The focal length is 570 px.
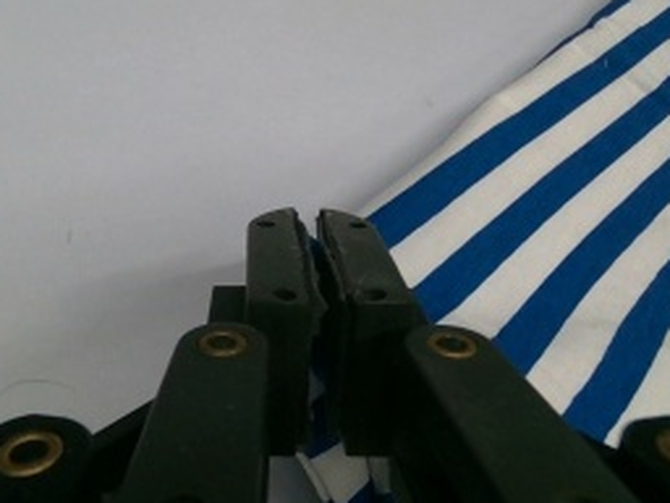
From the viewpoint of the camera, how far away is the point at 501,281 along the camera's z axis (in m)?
0.153

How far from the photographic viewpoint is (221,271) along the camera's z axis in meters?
0.139

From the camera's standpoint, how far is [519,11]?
226 mm

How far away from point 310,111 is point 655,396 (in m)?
0.118

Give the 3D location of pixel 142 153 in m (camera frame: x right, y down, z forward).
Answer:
(-0.051, -0.026, 0.147)

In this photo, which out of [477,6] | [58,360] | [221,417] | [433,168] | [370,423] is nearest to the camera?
[221,417]

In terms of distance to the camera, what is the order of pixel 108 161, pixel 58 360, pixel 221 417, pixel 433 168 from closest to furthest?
pixel 221 417 → pixel 58 360 → pixel 108 161 → pixel 433 168

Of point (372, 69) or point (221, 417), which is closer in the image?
point (221, 417)

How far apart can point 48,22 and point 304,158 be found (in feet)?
0.280

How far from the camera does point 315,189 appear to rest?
158mm

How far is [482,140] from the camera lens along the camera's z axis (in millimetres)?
179

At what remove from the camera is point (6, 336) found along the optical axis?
0.379ft

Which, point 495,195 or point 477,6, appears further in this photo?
point 477,6

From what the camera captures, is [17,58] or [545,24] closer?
[17,58]

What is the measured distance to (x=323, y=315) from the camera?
3.71 inches

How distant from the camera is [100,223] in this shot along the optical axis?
0.440 ft

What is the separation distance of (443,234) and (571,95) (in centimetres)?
8.2

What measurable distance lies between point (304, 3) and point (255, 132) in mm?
61

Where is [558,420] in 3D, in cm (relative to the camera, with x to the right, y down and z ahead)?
(2.4, 1.8, 6.4)

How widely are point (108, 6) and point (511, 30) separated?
0.470 ft

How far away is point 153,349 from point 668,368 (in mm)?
130

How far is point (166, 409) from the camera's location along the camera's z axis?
2.40 inches

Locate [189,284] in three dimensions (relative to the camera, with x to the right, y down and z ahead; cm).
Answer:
(-3.5, 0.8, 13.4)
